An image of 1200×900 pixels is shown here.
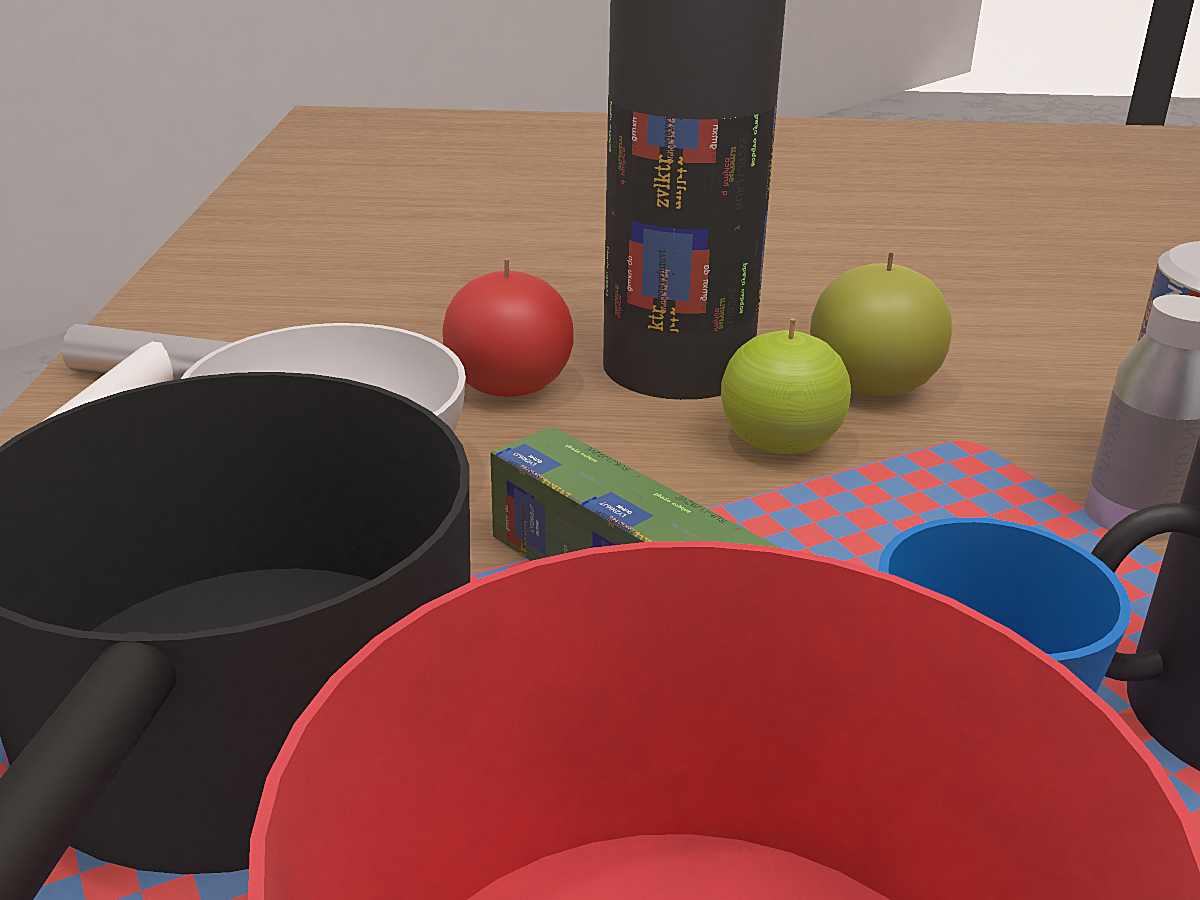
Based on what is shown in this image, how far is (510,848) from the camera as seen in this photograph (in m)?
0.383

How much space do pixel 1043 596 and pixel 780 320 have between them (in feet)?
1.304

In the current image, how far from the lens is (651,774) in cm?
39.0

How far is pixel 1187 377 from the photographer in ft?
1.736

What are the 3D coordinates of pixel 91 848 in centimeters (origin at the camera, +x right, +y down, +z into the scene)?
(-16.2, 12.7, 39.3)

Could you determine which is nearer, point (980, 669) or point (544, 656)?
point (980, 669)

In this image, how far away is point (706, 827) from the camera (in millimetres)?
400

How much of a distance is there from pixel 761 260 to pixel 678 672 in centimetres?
35.2

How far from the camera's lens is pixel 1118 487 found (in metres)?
0.562

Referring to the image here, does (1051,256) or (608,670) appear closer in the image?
(608,670)

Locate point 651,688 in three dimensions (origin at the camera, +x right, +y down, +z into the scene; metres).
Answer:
(0.016, 0.072, 0.373)

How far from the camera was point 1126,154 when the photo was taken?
44.19 inches

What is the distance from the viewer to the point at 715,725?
1.247 feet

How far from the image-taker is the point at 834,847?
0.387 m

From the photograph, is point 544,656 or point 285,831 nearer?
point 285,831

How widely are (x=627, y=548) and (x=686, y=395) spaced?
0.340 m

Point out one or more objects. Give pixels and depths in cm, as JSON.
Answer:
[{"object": "mug", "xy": [1167, 622], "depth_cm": 43.8}, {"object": "bottle", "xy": [1150, 417], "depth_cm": 54.0}]

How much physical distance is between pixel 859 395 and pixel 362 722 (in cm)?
44.3
